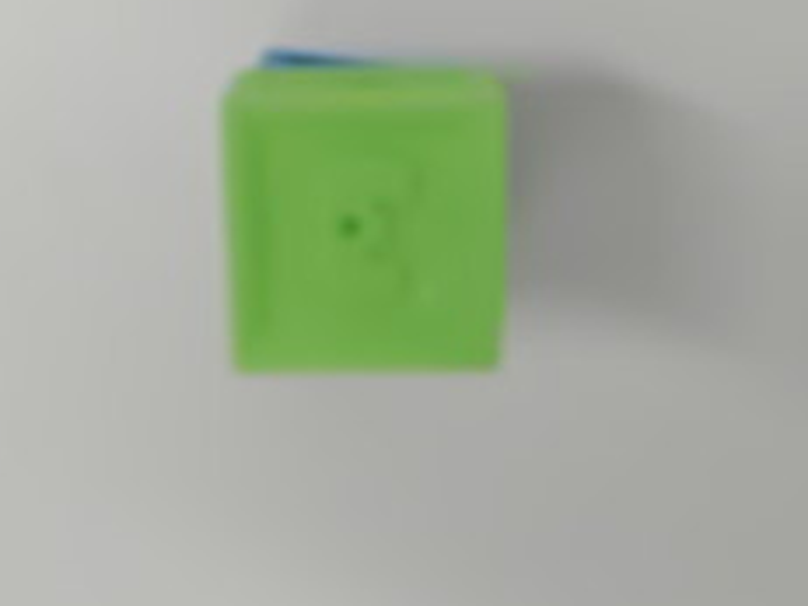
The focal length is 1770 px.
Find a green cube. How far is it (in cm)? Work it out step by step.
Location: (362, 166)
Endpoints: (229, 218), (505, 218)
Apparent span = 505 - 229 = 276 px
Physical span ~ 5.4 cm
Distance = focal length * physical span / apparent span = 1770 * 5.4 / 276 = 34.6 cm
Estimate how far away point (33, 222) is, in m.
0.453
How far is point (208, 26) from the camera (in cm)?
43.9
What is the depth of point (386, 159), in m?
0.343
